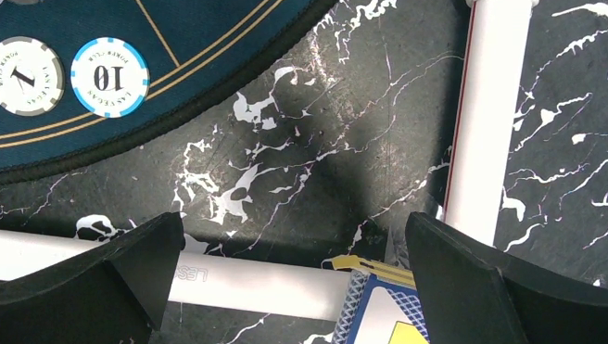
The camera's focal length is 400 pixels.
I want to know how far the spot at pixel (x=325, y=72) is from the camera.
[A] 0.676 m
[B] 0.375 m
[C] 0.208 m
C
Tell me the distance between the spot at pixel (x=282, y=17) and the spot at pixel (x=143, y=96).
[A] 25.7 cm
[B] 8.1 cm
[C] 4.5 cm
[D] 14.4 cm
B
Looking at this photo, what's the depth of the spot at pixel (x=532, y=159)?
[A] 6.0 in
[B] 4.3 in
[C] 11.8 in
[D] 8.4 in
D
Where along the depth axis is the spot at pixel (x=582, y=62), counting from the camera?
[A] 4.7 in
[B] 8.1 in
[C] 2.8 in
B
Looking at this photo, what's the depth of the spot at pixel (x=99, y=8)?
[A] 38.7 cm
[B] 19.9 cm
B
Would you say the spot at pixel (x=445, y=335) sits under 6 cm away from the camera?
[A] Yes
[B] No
B
